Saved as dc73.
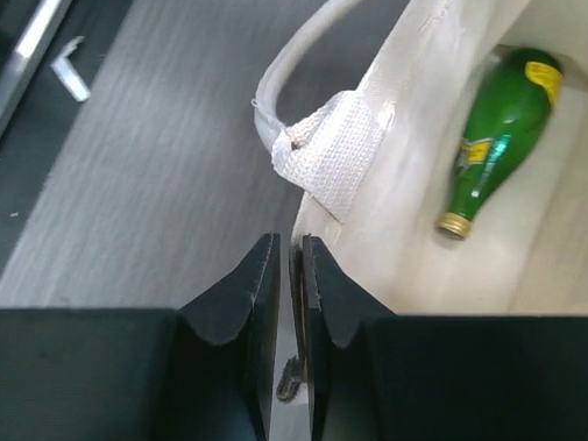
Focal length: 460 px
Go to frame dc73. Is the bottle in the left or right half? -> Right
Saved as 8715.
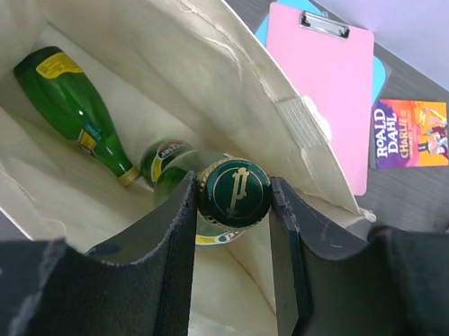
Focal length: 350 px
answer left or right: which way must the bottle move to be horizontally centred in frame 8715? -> Right
